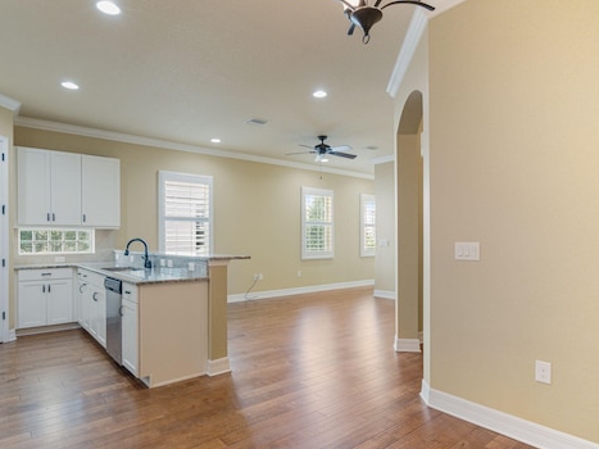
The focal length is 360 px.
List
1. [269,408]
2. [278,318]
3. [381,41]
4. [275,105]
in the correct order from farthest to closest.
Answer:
[278,318]
[275,105]
[381,41]
[269,408]

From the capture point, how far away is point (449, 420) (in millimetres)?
2395

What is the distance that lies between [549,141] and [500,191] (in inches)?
14.5

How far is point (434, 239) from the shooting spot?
8.58ft

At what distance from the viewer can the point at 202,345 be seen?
3.27 metres

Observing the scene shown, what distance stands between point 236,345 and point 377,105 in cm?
337

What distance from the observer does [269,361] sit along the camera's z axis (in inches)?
142

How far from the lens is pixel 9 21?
2843 mm

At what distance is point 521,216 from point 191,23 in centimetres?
271

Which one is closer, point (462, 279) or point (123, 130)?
point (462, 279)

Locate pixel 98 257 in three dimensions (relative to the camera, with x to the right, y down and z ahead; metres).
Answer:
(-3.05, 0.51, 5.54)

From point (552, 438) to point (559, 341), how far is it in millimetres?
561

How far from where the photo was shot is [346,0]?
1.96 m

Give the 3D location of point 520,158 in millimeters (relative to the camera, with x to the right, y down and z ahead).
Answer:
(1342, -397, 2226)

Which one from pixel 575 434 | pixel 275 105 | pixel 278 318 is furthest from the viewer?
pixel 278 318

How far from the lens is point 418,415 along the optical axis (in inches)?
97.4

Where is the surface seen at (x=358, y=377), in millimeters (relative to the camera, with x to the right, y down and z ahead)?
(525, 1364, 3164)

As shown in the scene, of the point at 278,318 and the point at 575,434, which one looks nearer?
the point at 575,434

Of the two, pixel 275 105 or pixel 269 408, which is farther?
pixel 275 105

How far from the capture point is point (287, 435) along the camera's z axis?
223 centimetres

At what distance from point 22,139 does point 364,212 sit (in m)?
6.96

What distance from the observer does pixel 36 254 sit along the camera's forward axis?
16.7ft

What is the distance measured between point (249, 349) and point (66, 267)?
283cm
